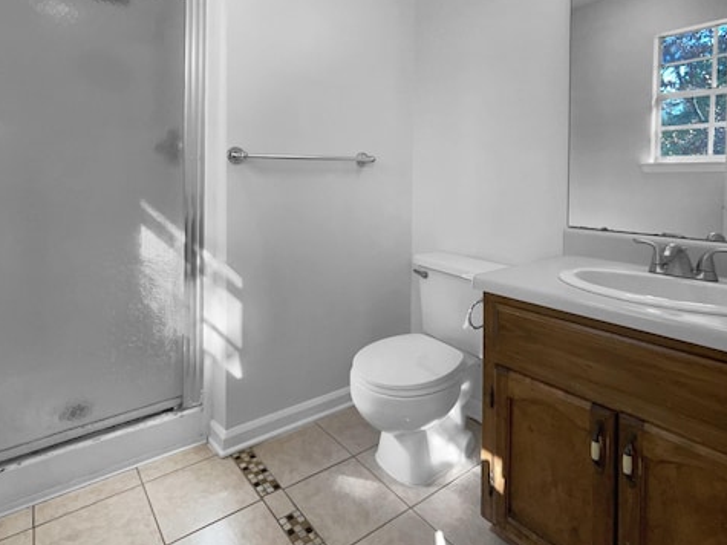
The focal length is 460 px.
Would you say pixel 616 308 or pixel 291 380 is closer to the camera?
pixel 616 308

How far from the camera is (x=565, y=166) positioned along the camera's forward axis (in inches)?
67.9

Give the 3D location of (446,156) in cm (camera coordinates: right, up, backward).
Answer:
(39, 55, -218)

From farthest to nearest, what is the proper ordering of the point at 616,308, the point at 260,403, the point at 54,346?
the point at 260,403
the point at 54,346
the point at 616,308

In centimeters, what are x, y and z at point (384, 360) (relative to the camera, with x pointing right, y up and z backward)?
(8, -33, -174)

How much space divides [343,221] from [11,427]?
1.47m

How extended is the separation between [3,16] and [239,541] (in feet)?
5.85

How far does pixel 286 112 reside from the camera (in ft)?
6.20

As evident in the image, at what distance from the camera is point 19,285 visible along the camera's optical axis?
4.92 ft

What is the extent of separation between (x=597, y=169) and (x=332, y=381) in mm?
1429

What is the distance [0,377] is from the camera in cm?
150

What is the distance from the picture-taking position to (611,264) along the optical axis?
156 cm

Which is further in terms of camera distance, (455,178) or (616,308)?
(455,178)

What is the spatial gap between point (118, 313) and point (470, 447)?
4.91ft

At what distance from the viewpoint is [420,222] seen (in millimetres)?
2361

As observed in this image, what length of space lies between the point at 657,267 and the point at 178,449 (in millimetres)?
1861

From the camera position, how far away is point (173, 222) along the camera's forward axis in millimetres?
1801

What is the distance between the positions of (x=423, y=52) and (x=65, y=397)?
2144 mm

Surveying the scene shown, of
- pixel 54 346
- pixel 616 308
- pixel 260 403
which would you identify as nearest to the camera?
pixel 616 308

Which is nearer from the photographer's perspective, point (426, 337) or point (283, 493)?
point (283, 493)

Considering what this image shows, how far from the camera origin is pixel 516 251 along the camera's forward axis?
1917mm

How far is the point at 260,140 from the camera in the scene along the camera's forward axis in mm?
1831

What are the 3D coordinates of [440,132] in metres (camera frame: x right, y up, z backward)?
(0.36, 0.67, -2.19)
